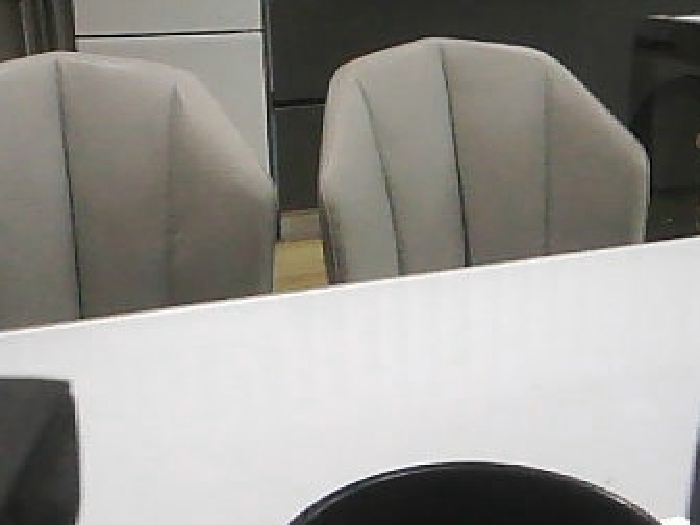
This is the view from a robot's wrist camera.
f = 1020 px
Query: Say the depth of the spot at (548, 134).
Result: 4.7 ft
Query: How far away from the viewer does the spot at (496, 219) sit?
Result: 4.8 ft
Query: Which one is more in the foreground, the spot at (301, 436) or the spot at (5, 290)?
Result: The spot at (301, 436)
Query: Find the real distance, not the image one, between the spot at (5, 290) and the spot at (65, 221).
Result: 0.4 ft
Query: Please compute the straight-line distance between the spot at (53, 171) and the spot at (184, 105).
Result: 0.6 ft
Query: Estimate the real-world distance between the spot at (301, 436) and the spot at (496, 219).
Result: 2.7 ft
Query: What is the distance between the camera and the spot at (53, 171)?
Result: 4.4 ft
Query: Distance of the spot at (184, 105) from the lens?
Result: 4.4 ft
